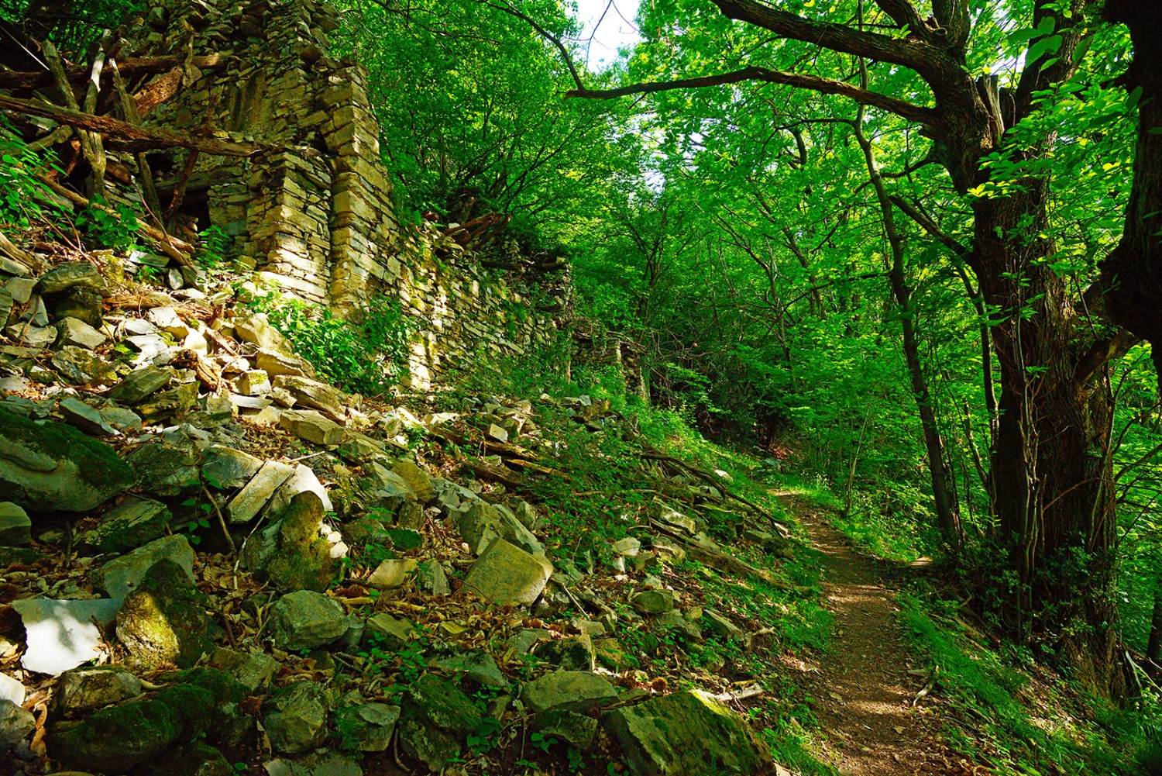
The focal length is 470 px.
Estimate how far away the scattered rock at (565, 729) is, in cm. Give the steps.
Endpoints: (535, 714), (595, 737)
True size: about 28.8 cm
Apparent size = sqrt((595 - 535)^2 + (737 - 714)^2) = 64 px
Depth = focal length * true size / apparent size = 470 * 28.8 / 64 = 211.5 cm
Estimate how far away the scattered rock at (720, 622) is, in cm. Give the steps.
Endpoints: (701, 616), (743, 638)
True size: about 37.9 cm
Apparent size = sqrt((743 - 701)^2 + (638 - 616)^2) = 47 px
Depth = focal length * true size / apparent size = 470 * 37.9 / 47 = 379.0 cm
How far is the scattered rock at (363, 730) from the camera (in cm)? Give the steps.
Endpoints: (334, 718), (398, 718)
True size: about 24.8 cm
Apparent size = 398 - 334 = 64 px
Depth = focal length * true size / apparent size = 470 * 24.8 / 64 = 182.1 cm
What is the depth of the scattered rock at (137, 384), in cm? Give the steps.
Endpoints: (116, 401), (170, 367)
True size: about 38.1 cm
Apparent size = sqrt((170 - 116)^2 + (401 - 367)^2) = 64 px
Depth = focal length * true size / apparent size = 470 * 38.1 / 64 = 279.8 cm
